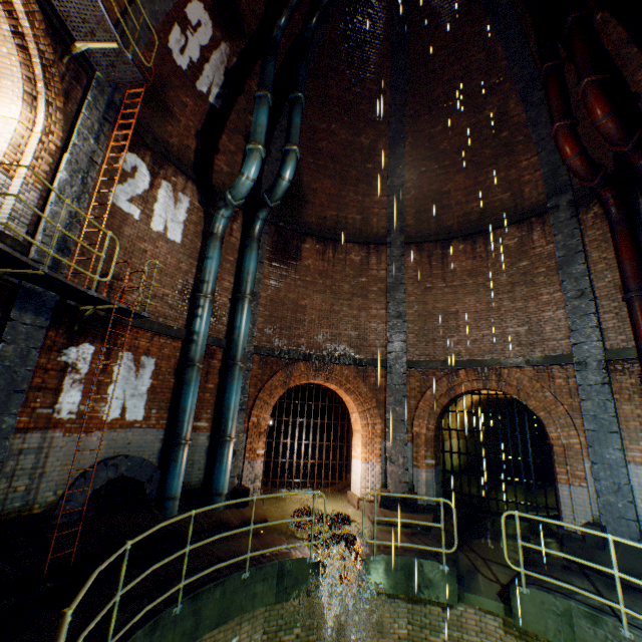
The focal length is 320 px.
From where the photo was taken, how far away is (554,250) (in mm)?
10102

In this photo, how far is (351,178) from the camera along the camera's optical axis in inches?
530

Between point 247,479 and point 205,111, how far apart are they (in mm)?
11682

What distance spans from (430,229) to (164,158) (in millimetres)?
9637

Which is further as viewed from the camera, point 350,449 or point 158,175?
point 350,449

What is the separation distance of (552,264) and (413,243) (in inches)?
184

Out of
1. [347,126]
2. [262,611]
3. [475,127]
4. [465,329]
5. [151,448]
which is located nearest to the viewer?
[262,611]

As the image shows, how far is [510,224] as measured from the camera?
1123cm

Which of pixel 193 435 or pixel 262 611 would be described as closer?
pixel 262 611

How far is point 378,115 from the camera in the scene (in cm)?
1300

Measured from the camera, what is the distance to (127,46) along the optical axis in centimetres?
786

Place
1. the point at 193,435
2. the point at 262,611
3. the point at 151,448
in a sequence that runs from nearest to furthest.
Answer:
the point at 262,611 → the point at 151,448 → the point at 193,435

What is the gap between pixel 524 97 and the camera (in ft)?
35.7

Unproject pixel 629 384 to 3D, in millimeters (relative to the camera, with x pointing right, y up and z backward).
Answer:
(7703, -1591, -8016)

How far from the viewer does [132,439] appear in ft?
25.7

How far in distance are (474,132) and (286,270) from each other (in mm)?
8851

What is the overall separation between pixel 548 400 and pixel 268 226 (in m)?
10.5

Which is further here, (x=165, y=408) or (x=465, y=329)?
(x=465, y=329)

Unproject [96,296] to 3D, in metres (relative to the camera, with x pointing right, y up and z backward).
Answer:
(-4.26, 0.47, -6.11)

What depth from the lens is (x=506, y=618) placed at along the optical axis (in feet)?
20.6

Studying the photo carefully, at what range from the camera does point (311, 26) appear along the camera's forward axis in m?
11.1

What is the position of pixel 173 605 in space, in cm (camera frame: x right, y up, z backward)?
(-216, -415, -469)

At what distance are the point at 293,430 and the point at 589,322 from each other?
67.5 feet
